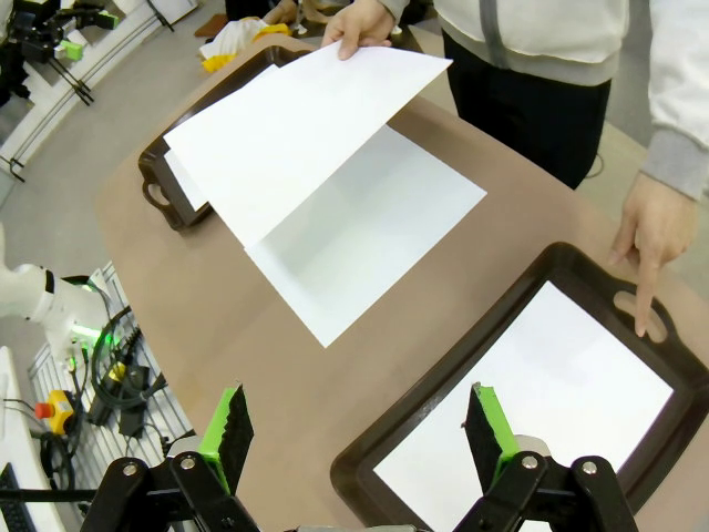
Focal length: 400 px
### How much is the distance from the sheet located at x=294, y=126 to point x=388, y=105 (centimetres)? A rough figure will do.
about 10 centimetres

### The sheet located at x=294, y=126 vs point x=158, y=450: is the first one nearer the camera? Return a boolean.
true

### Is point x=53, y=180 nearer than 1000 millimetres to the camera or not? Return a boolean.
false

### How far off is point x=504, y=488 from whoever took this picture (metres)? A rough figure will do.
about 0.08 metres

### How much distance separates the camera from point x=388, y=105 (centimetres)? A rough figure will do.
about 38 centimetres

